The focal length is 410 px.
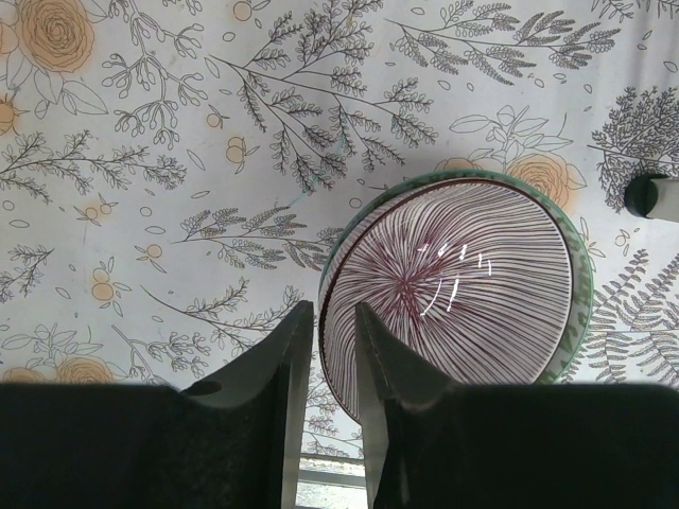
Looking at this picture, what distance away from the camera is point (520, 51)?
0.20m

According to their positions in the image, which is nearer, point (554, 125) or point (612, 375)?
point (554, 125)

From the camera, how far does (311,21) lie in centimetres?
20.4

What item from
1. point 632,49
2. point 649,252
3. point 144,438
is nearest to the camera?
point 144,438

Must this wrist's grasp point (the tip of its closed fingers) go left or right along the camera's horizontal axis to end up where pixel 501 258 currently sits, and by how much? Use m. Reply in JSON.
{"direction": "right", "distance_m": 0.074}

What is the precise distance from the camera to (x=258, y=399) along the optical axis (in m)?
0.07

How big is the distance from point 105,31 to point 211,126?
7.0cm

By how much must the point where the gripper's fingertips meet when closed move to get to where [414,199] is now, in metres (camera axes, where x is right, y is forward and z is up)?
(0.033, 0.016, 0.043)

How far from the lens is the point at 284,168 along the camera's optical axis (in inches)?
8.73

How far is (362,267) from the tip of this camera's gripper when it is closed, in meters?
0.03

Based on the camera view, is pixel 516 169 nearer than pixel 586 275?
No

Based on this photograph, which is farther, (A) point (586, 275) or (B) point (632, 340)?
(B) point (632, 340)

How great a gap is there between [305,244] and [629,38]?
0.19m

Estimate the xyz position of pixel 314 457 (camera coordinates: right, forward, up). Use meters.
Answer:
(-0.018, 0.266, -0.128)

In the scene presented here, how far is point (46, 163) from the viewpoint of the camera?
225 millimetres

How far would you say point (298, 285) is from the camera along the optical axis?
23.8 cm

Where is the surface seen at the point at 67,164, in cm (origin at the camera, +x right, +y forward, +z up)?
(-15.1, 22.5, 5.3)

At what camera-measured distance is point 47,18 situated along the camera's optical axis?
207 millimetres

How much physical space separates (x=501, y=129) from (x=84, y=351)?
0.903 feet

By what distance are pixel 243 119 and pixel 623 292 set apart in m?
0.23

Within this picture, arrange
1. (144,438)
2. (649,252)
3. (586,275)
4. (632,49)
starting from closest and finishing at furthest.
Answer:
(144,438) < (586,275) < (632,49) < (649,252)

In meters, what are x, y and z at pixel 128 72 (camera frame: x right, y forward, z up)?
(-0.111, 0.212, 0.098)

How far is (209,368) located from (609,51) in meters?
0.28

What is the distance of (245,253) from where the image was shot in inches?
9.22

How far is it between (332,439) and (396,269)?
14.1 cm

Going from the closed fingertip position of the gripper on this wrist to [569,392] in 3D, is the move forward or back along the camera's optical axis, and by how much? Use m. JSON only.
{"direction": "back", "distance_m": 0.114}

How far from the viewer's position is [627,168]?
21.6 centimetres
